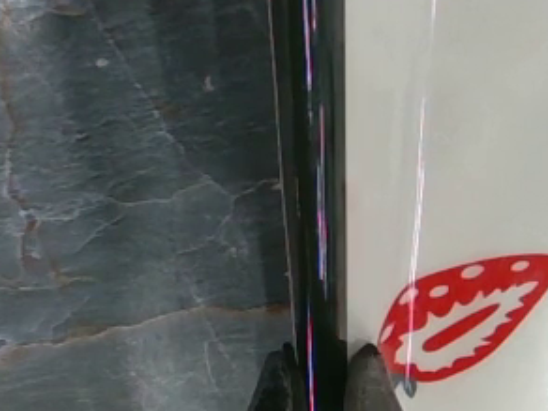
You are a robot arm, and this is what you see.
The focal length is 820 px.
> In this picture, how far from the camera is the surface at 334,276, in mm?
It's 133 mm away.
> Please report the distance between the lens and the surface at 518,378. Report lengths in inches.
6.6 in.
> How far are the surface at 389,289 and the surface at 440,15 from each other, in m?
Estimated: 0.052 m.
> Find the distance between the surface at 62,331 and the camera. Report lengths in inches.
Depth: 5.8 in.
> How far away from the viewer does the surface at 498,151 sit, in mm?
That's 132 mm.
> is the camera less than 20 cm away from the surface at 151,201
yes
